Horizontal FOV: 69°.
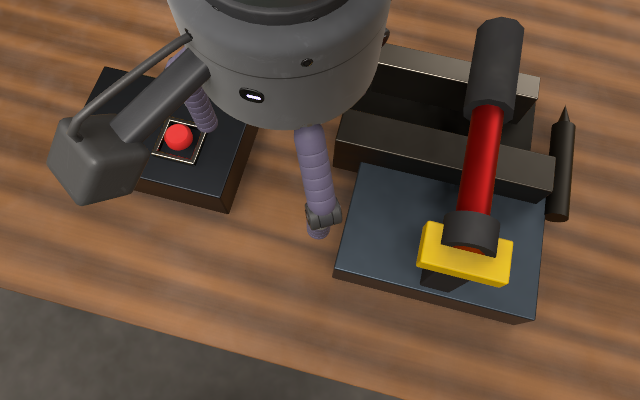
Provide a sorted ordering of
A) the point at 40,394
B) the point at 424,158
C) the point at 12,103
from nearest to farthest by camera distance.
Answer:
the point at 424,158
the point at 12,103
the point at 40,394

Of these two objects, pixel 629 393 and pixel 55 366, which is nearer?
pixel 629 393

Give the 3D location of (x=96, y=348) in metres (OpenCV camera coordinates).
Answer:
(-0.586, 0.389, 1.212)

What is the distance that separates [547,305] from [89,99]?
1.799 ft

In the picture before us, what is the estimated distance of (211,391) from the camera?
1.181 meters

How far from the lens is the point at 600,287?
50.5 cm

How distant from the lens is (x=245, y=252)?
0.511 metres

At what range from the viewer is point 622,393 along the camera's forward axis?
468mm

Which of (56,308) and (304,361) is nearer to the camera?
(304,361)

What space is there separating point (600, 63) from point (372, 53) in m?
0.568

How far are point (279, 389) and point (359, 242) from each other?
0.857 metres

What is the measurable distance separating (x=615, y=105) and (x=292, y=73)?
58.0 cm

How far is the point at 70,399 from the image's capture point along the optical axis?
1.169 metres

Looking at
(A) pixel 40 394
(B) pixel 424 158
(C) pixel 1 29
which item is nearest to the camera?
(B) pixel 424 158

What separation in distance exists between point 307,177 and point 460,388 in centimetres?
35.9

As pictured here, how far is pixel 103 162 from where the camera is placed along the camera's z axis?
15.5 centimetres

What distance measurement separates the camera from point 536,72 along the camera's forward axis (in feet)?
1.968

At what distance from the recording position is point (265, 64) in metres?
0.152

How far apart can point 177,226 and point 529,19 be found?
53.5cm

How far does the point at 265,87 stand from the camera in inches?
6.46

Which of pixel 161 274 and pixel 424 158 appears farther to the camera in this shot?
pixel 161 274

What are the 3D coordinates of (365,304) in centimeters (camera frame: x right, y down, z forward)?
(4.9, 11.2, 49.4)

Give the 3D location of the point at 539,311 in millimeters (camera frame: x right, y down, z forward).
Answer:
(235, 119, 495)
